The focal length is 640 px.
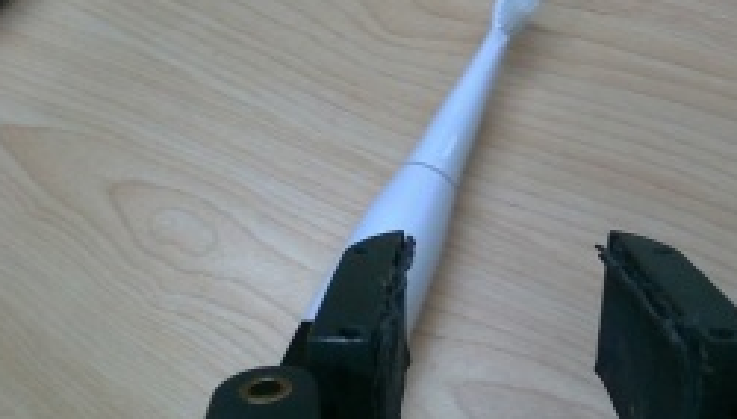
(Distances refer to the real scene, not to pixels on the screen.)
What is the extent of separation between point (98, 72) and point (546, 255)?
6.77 inches

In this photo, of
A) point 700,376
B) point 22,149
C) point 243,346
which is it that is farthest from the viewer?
point 22,149

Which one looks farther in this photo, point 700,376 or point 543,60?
point 543,60

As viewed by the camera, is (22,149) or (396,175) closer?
(396,175)

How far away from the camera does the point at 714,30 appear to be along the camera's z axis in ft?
0.63

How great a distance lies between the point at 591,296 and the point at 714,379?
0.298ft

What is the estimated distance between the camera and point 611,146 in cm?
17.8

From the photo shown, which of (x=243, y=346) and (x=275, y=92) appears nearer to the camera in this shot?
(x=243, y=346)

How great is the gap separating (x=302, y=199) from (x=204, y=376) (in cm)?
5.6

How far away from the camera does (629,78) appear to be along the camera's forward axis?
0.621 ft

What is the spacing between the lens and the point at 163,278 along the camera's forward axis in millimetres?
188

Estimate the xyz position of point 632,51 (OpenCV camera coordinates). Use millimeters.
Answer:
(83, -50, 195)

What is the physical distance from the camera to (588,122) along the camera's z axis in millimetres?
184

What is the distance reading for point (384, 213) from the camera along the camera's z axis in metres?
0.17

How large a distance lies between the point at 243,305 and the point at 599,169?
10.5cm

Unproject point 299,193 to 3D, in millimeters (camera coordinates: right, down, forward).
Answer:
(-20, -5, 194)

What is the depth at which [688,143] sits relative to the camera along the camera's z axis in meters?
0.17

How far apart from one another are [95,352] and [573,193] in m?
0.14

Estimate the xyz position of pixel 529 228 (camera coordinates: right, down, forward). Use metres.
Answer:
(0.044, 0.005, 0.170)

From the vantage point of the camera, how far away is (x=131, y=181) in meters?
0.21

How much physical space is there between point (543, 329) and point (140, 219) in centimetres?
12.4

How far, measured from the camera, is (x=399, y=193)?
16.7 centimetres

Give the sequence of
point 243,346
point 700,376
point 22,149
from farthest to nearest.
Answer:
point 22,149 → point 243,346 → point 700,376
